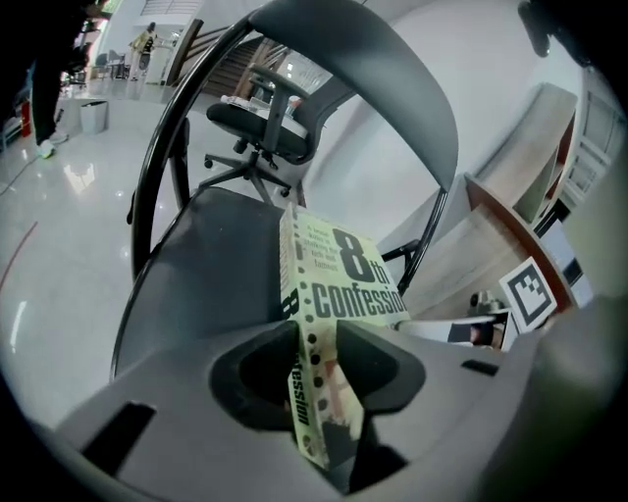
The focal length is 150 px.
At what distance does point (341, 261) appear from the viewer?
148 millimetres

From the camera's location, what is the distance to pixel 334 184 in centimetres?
76.5

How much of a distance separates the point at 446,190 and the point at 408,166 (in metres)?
0.214

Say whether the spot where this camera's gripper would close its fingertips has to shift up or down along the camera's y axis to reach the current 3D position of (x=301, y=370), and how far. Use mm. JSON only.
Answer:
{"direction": "down", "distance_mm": 31}

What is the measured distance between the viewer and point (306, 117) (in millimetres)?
574

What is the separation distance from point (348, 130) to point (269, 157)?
511 mm

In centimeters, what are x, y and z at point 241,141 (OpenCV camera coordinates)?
(-38.6, -57.1, 62.8)

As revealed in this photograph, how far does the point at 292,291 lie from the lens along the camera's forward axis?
0.112 meters

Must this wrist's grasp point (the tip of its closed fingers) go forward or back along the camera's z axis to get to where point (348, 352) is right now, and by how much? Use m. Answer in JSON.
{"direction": "back", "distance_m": 0.029}

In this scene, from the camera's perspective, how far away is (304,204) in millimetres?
1041

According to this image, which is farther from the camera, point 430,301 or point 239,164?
point 239,164

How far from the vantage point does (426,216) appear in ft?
1.095

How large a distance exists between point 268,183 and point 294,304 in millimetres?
1100

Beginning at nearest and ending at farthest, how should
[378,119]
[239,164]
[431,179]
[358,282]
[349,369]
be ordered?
[349,369], [358,282], [431,179], [378,119], [239,164]

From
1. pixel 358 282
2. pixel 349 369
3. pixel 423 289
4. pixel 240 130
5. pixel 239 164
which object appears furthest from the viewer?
pixel 239 164

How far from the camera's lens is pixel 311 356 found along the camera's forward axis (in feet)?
0.297

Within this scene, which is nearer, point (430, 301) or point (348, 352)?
point (348, 352)

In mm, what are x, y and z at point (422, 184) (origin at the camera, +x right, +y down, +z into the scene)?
(307, -188, 351)

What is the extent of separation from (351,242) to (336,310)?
92 mm

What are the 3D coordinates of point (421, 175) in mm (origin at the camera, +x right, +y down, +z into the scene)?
(313, -219, 355)

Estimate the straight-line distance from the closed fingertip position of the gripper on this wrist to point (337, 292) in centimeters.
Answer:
2.4

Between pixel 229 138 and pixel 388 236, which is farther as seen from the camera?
pixel 229 138

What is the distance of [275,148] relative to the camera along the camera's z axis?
1.792 ft

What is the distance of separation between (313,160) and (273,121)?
2.464ft

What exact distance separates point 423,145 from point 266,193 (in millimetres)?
755

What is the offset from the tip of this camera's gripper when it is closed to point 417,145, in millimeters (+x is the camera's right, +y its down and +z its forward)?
(171, -237, 86)

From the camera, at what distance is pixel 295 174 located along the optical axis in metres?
1.208
